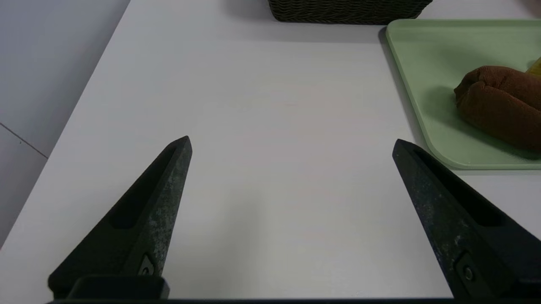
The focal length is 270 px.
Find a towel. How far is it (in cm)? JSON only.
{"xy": [503, 103], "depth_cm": 27.1}
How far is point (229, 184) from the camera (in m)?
0.285
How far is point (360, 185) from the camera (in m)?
0.285
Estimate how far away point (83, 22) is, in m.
0.393
